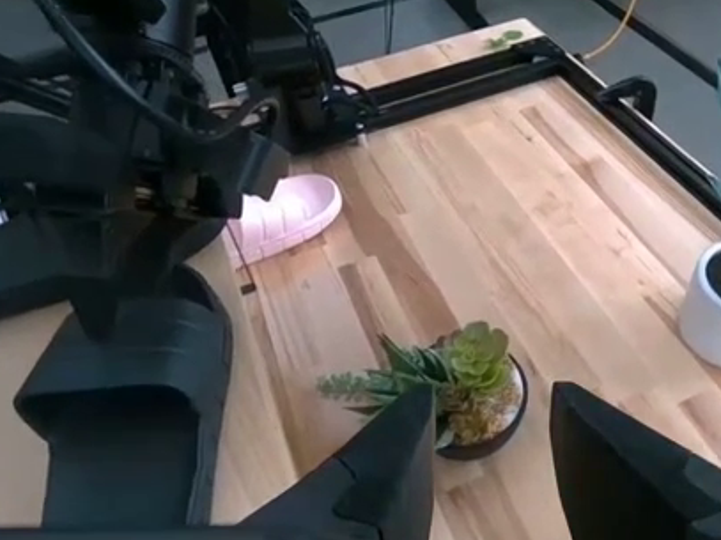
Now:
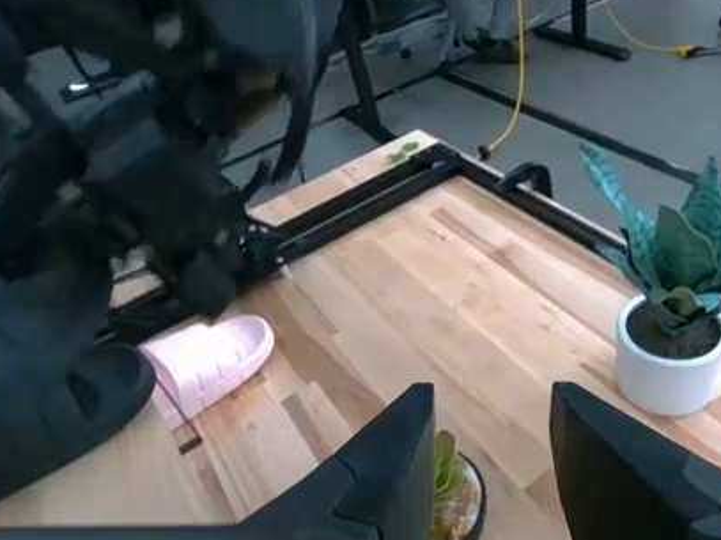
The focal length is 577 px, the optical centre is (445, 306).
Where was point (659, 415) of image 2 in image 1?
[714, 365]
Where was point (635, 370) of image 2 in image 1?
[701, 316]
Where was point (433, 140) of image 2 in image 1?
[537, 33]
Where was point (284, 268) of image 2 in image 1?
[361, 136]
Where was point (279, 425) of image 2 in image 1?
[332, 291]
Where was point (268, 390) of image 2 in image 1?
[327, 254]
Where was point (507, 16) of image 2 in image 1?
out of view
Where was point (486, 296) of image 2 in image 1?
[562, 207]
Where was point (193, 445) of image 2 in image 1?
[250, 290]
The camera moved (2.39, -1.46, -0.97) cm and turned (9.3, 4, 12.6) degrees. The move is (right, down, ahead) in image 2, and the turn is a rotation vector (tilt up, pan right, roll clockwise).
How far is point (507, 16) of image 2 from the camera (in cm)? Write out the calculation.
Match in image 1: out of view, so can't triangulate
Estimated depth ≈ 394.8 cm
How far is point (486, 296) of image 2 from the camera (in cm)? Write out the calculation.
Match in image 1: (562, 207)
Lens distortion: small
With the camera's turn undone = (562, 207) rotated by (-9.3, -4, -12.6) degrees = (506, 283)
Parallax in x = 506 - 486 = 20 px
Pixels from centre = 506 - 445 = 61 px
Depth = (focal length · move right - pixels from centre · move ahead) / parallax = (577 · 2.39 - 61 · (-0.97)) / 20 = (1379.03 - (-59.17)) / 20 = 1438.2 / 20 = 71.9 cm
